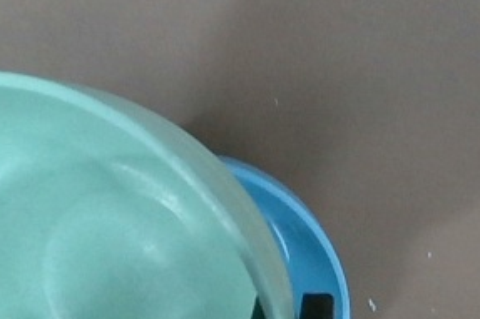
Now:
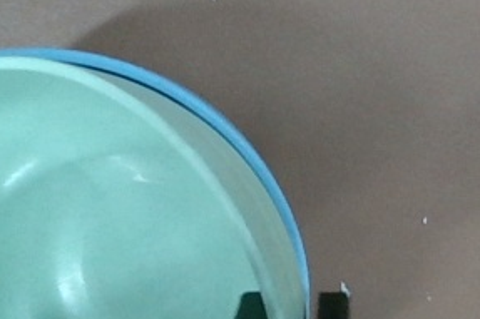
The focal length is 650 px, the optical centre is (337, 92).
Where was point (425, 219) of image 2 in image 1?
[427, 252]
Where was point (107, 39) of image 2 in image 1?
[201, 130]
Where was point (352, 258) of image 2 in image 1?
[375, 279]
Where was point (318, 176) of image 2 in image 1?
[350, 222]
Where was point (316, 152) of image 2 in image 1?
[349, 206]
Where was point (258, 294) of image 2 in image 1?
on the gripper
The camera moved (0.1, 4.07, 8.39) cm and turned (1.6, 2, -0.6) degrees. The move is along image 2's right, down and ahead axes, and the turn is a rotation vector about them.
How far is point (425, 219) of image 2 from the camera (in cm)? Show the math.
In image 1: (427, 252)
Lens distortion: small
Corrected for the turn = (427, 252) rotated by (-1.6, -2, 0.6) degrees = (403, 271)
Disparity in y = 271 - 219 = 52 px
Pixels from centre = 271 - 92 = 179 px
Depth = (focal length × move down - pixels from centre × move ahead) / disparity = (650 × 4.07 - 179 × 8.39) / 52 = (2645.5 - 1501.81) / 52 = 1143.69 / 52 = 22.0 cm
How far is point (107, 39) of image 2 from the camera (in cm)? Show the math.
In image 1: (201, 130)
Lens distortion: small
Corrected for the turn = (201, 130) rotated by (-1.6, -2, 0.6) degrees = (176, 147)
Disparity in y = 147 - 39 = 108 px
Pixels from centre = 147 - 92 = 55 px
Depth = (focal length × move down - pixels from centre × move ahead) / disparity = (650 × 4.07 - 55 × 8.39) / 108 = (2645.5 - 461.45) / 108 = 2184.05 / 108 = 20.2 cm
